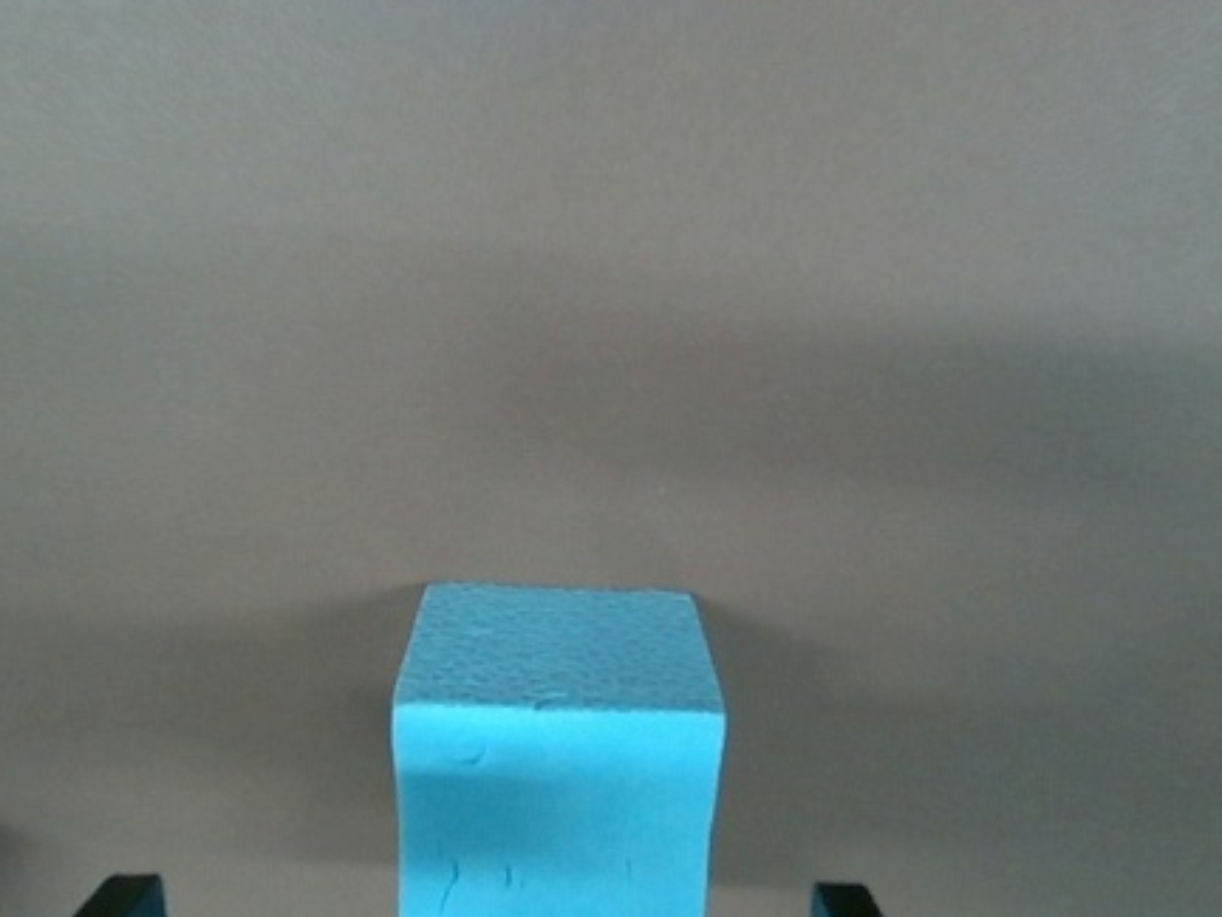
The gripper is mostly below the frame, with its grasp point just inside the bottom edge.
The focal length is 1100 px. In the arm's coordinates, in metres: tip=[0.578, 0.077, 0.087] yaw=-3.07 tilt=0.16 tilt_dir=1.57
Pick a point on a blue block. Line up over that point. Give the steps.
Blue block: at (558, 714)
Spot straight below the gripper: (508, 801)
Gap right in the image ≈ 0.009 m
Gap up in the image ≈ 0.016 m
Image right, in the arm's axes = (cos(yaw), sin(yaw)) = (cos(-3.07), sin(-3.07)) = (-0.997, -0.072)
Image up, in the arm's axes = (-sin(yaw), cos(yaw)) = (0.072, -0.997)
Move = gap right × image right + gap up × image up = 0.009 × (-0.997, -0.072) + 0.016 × (0.072, -0.997) = (-0.008, -0.017) m
New position = tip + move = (0.578, 0.077) + (-0.008, -0.017) = (0.570, 0.060) m
Length of the move = √((-0.008)² + (-0.017)²) = 0.019 m
Lined up to begin with (within 0.02 m)? 0.019 < 0.02, so yes
